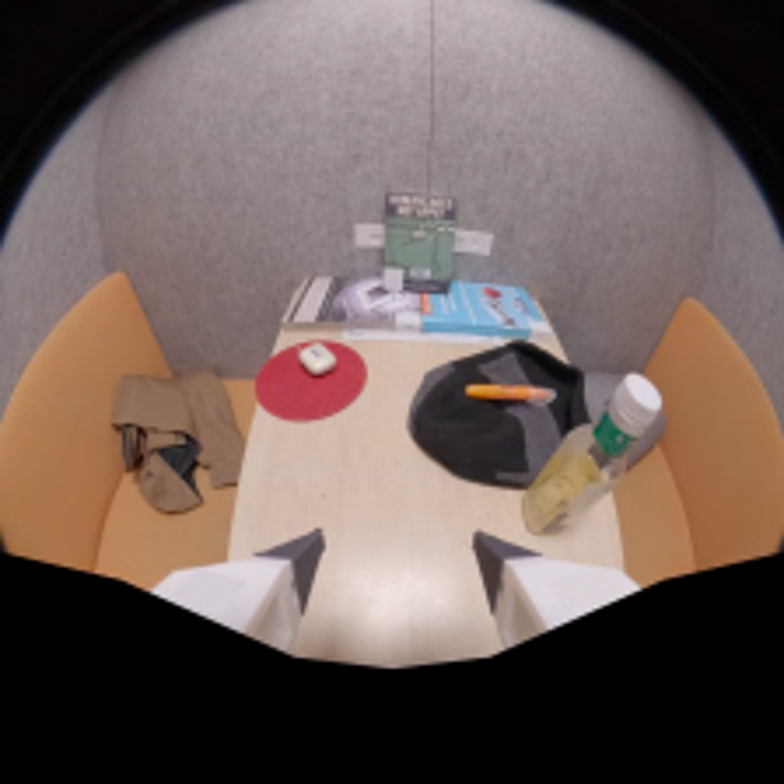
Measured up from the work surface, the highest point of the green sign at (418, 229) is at 0.208 metres.
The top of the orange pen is 0.048 metres above the work surface.
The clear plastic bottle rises 0.202 metres from the work surface.
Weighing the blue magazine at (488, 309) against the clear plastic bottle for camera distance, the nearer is the clear plastic bottle.
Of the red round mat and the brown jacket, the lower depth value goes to the red round mat.
